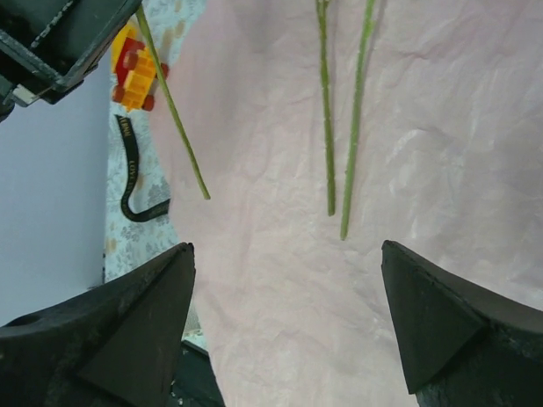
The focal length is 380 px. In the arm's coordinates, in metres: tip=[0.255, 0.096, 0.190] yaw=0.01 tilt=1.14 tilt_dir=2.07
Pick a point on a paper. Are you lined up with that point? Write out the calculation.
Paper: at (507, 173)
Where the gripper would land if lowered vertically: (465, 234)
Error right in the picture: about 0.030 m
Error up in the picture: about 0.041 m
Picture right, in the arm's axes = (cos(yaw), sin(yaw)) = (cos(0.01), sin(0.01)) = (1.000, 0.010)
Picture up, in the arm's axes = (-sin(yaw), cos(yaw)) = (-0.010, 1.000)
Move = error right * picture right + error up * picture up = 0.030 * (1.000, 0.010) + 0.041 * (-0.010, 1.000) = (0.030, 0.041) m
New position = tip + move = (0.255, 0.096) + (0.030, 0.041) = (0.285, 0.137) m
Distance to move = sqrt(0.030^2 + 0.041^2) = 0.051 m
Lined up (within 0.02 m)? 0.051 >= 0.02, so no
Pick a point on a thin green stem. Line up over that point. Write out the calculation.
Thin green stem: at (329, 154)
Where the gripper would land if lowered vertically: (465, 234)
Error right in the picture: about -0.122 m
Error up in the picture: about 0.074 m
Picture right, in the arm's axes = (cos(yaw), sin(yaw)) = (cos(0.01), sin(0.01)) = (1.000, 0.010)
Picture up, in the arm's axes = (-sin(yaw), cos(yaw)) = (-0.010, 1.000)
Move = error right * picture right + error up * picture up = -0.122 * (1.000, 0.010) + 0.074 * (-0.010, 1.000) = (-0.123, 0.073) m
New position = tip + move = (0.255, 0.096) + (-0.123, 0.073) = (0.132, 0.169) m
Distance to move = sqrt((-0.123)^2 + 0.073^2) = 0.143 m
Lined up already (within 0.02 m)? 0.143 >= 0.02, so no
